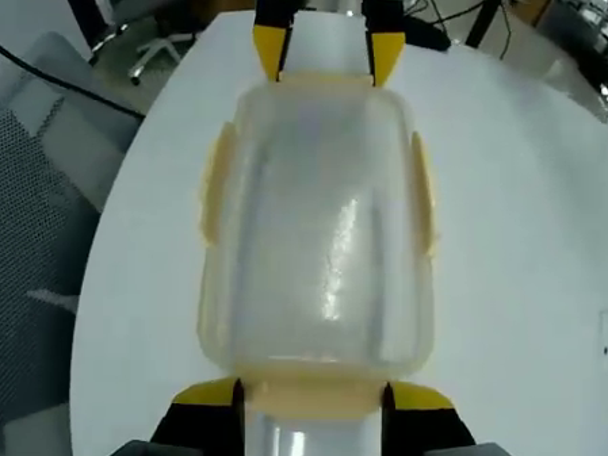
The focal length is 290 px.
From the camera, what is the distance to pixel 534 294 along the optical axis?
205mm

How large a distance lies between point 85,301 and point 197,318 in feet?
0.38

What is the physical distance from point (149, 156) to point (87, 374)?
215 millimetres

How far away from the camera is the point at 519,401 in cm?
16.6

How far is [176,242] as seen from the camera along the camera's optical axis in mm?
218

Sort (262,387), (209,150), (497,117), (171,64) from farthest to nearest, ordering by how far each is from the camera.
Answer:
1. (171,64)
2. (497,117)
3. (209,150)
4. (262,387)

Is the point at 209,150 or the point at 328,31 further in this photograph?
the point at 328,31

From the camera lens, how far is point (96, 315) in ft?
0.63

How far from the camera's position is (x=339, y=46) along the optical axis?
33.1cm

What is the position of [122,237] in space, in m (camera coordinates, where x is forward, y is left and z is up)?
(0.220, 0.162, -0.005)

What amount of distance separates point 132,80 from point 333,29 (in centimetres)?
169.6

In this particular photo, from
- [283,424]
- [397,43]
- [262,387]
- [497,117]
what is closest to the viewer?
[262,387]

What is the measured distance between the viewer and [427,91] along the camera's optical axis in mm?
300

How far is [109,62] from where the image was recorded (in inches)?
59.89

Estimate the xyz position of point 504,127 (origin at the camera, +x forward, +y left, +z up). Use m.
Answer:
(0.288, -0.254, 0.136)

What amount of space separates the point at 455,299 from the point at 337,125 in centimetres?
16.2

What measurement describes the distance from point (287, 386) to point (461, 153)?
274 millimetres

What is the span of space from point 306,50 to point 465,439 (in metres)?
0.40

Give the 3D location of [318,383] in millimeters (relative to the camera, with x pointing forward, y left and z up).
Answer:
(106, -6, -64)

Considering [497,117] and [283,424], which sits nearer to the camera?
[283,424]

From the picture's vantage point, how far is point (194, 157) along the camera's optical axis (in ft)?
0.82

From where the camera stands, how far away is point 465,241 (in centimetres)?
22.3

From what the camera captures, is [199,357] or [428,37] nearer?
[199,357]
